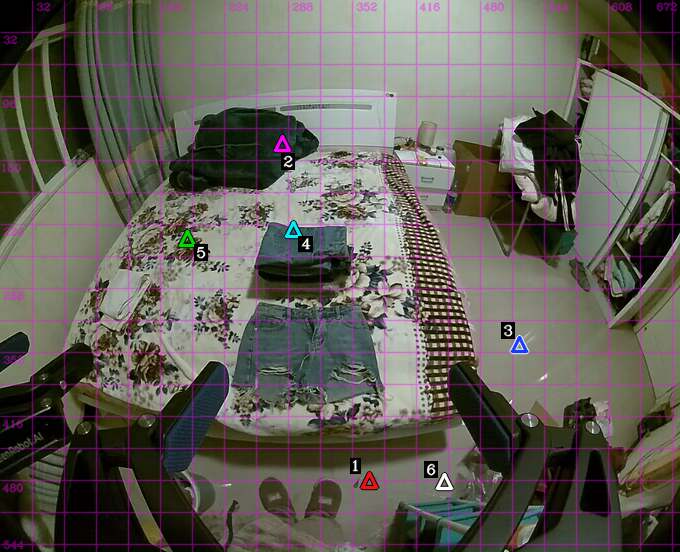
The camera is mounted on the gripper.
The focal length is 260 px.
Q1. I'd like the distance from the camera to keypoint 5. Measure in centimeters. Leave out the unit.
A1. 111.1

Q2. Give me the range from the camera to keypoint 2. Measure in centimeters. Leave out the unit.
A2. 158.1

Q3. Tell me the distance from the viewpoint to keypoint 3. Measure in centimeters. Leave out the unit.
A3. 134.1

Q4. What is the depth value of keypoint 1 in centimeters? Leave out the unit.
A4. 87.9

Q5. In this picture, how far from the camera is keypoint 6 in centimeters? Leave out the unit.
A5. 85.5

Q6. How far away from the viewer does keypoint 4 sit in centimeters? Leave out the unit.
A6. 92.4

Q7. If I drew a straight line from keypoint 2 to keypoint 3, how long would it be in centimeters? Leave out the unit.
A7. 205.2

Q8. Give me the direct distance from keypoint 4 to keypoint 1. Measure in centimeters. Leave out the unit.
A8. 106.5

